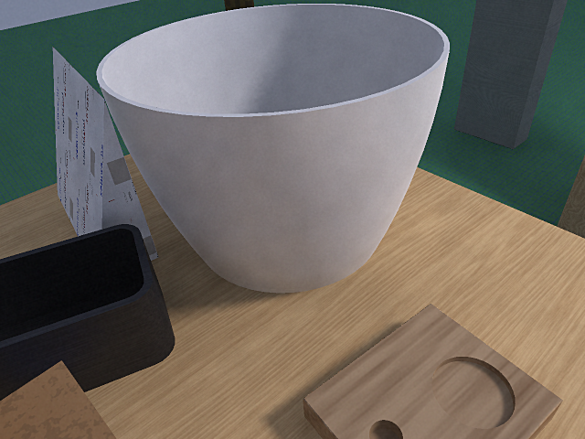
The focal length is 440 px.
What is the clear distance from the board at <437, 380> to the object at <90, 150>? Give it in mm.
170 millimeters
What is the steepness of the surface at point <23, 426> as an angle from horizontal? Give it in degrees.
0°
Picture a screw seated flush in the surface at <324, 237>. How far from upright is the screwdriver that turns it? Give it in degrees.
76°
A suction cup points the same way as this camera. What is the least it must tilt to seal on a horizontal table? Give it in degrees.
52°
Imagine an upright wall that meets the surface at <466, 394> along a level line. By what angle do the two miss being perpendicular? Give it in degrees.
0°
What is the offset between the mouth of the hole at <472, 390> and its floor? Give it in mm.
4 millimeters
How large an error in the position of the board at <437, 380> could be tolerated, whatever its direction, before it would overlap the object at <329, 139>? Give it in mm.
52 millimeters
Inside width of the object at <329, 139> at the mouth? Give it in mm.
202 millimeters
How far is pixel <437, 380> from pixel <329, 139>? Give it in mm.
135 millimeters
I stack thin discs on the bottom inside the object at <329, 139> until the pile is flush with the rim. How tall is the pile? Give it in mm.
141 millimeters
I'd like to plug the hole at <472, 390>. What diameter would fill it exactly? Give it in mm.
39 millimeters
